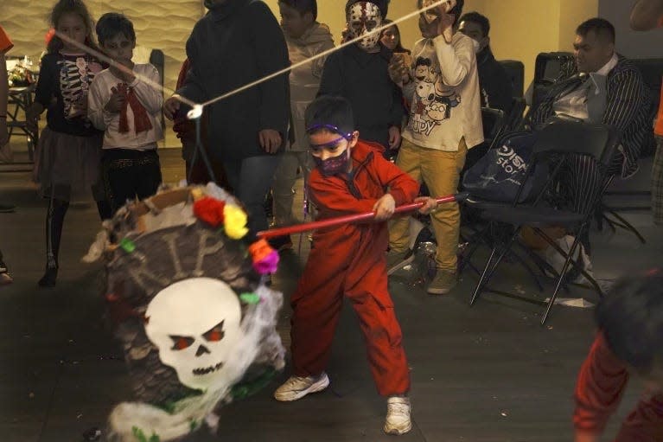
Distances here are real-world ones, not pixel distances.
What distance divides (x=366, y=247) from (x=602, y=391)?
1.39 metres

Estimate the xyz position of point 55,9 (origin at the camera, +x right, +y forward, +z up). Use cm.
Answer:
(-136, 471, 104)

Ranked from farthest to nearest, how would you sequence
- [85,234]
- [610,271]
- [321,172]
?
1. [85,234]
2. [610,271]
3. [321,172]

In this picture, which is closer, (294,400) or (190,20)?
(294,400)

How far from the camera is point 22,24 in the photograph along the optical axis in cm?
1051

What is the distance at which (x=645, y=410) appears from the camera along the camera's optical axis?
6.55ft

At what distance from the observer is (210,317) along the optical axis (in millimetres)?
2283

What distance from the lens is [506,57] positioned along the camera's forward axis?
8.67m

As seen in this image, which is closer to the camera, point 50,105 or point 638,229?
point 50,105

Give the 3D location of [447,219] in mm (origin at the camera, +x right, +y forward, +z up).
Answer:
(567, 4672, 8)

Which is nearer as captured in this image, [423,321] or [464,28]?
[423,321]

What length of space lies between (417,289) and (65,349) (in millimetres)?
1778

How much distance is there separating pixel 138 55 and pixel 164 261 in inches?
305

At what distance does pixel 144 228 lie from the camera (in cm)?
240

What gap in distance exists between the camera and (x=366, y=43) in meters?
4.70

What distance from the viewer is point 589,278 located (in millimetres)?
4473

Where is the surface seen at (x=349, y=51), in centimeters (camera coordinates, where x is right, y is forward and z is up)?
(9, 472, 84)

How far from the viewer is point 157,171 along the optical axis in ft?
15.3

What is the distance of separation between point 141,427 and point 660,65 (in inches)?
197

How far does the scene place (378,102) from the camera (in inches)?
185

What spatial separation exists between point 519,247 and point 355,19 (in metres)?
1.78

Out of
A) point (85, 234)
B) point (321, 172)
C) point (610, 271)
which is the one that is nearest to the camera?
point (321, 172)

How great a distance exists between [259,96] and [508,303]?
5.17 feet
